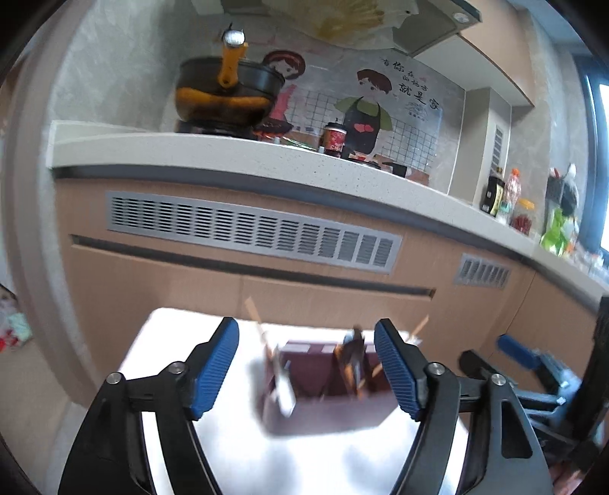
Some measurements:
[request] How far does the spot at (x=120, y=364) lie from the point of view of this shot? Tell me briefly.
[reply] The spot at (x=120, y=364) is at a depth of 482 millimeters.
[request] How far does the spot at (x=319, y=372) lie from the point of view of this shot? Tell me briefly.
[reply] The spot at (x=319, y=372) is at a depth of 287 millimeters.
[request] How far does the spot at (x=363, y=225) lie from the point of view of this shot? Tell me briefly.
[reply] The spot at (x=363, y=225) is at a depth of 416 millimeters.
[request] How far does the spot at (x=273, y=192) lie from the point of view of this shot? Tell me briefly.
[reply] The spot at (x=273, y=192) is at a depth of 375 millimeters.
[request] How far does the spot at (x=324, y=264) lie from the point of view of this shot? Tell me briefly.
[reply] The spot at (x=324, y=264) is at a depth of 436 millimeters.
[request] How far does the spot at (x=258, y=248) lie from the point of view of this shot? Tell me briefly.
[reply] The spot at (x=258, y=248) is at a depth of 407 millimeters.
